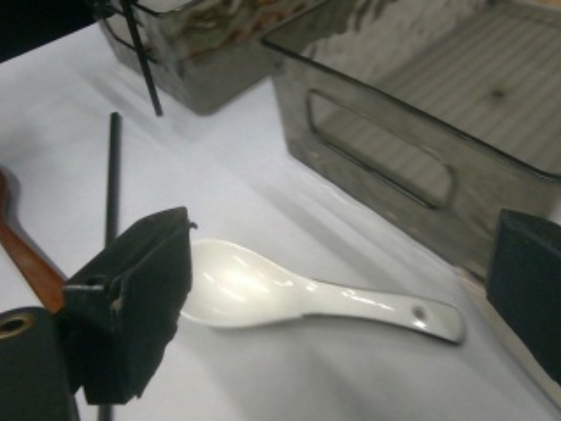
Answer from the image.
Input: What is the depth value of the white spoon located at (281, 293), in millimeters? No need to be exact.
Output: Approximately 175 millimeters.
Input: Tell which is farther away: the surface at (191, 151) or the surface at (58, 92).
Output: I'd go with the surface at (58, 92).
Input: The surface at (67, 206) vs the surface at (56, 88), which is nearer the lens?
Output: The surface at (67, 206), by the look of it.
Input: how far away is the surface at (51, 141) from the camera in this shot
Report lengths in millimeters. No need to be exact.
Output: It's 295 millimeters away.
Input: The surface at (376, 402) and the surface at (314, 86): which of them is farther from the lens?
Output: The surface at (314, 86), I'd say.
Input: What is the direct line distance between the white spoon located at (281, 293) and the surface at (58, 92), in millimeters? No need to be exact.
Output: Around 289 millimeters, point to point.
